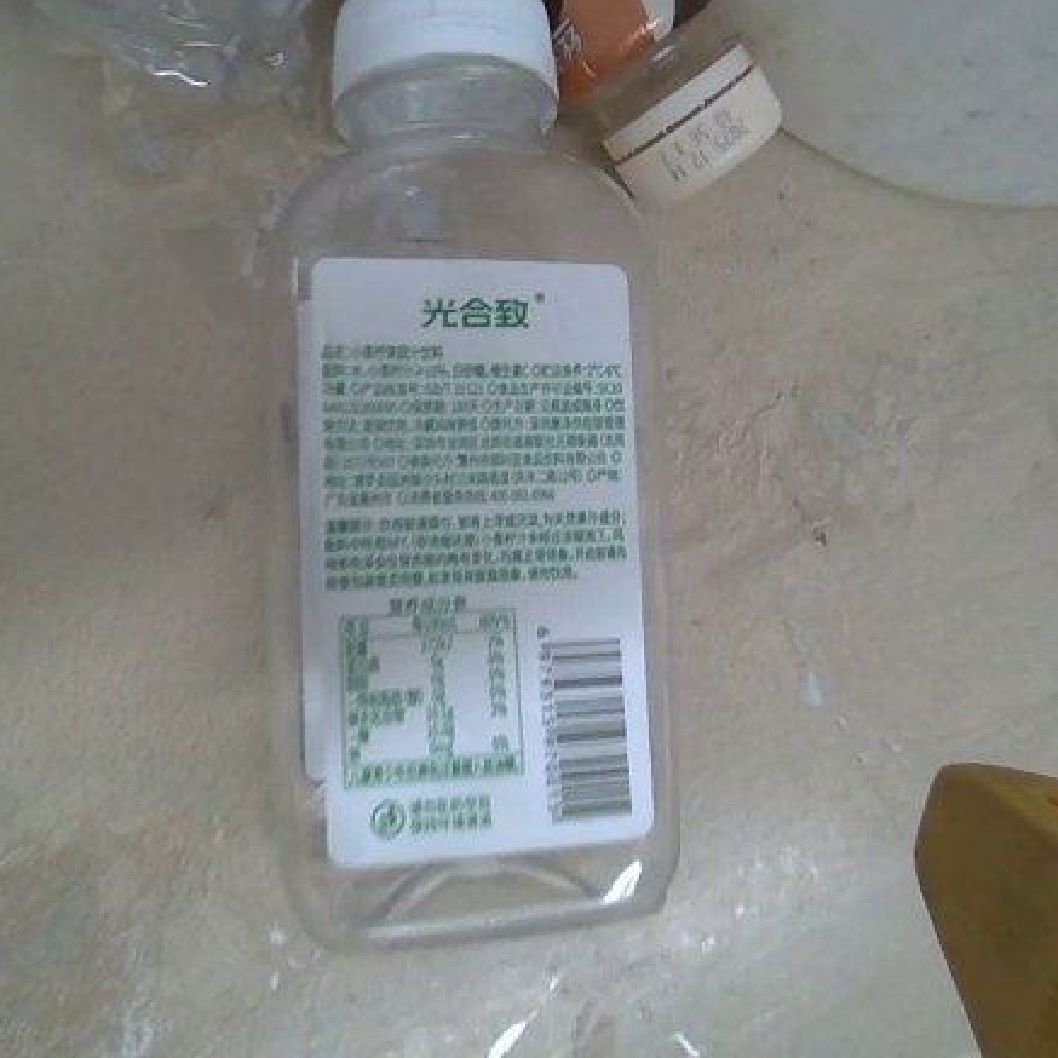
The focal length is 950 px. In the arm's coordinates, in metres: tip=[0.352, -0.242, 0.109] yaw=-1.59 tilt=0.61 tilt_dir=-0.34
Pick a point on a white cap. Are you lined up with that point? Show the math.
White cap: pixel (720, 115)
Spot straight below the gripper: (369, 739)
Gap right in the image ≈ 0.066 m
Gap up in the image ≈ 0.111 m
Image right, in the arm's axes = (cos(yaw), sin(yaw)) = (cos(-1.59), sin(-1.59)) = (-0.019, -1.000)
Image up, in the arm's axes = (-sin(yaw), cos(yaw)) = (1.000, -0.019)
Move = gap right · image right + gap up · image up = 0.066 · (-0.019, -1.000) + 0.111 · (1.000, -0.019) = (0.110, -0.068) m
Goal = tip + move = (0.352, -0.242) + (0.110, -0.068) = (0.462, -0.310) m
Distance to move = √(0.110² + (-0.068)²) = 0.129 m
Lined up (within 0.02 m)? 0.129 ≥ 0.02, so no
